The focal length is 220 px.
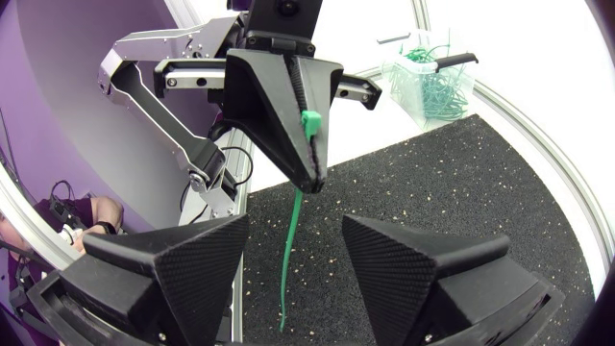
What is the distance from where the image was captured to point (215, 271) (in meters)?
0.074

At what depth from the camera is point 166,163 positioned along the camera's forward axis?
160.2 cm

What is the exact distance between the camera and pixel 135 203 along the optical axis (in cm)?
115.9

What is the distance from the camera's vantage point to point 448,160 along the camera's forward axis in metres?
0.347

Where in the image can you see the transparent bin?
(433, 78)

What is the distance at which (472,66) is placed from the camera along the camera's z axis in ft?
1.029

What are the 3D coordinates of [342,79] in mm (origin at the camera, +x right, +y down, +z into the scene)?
(34, -64, 157)

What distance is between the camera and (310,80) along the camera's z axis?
0.354ft

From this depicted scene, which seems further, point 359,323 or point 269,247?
point 269,247

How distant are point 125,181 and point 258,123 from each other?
60.09 inches

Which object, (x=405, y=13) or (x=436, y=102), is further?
(x=405, y=13)

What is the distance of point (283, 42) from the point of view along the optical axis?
5.01 inches

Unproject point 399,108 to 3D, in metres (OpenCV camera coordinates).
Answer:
(0.273, -0.147, 0.535)

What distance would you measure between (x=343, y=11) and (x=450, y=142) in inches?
20.34

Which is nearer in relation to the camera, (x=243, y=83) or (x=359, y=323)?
(x=243, y=83)

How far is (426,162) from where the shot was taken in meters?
0.366

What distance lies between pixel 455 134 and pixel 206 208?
616 millimetres

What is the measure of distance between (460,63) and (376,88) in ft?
0.988
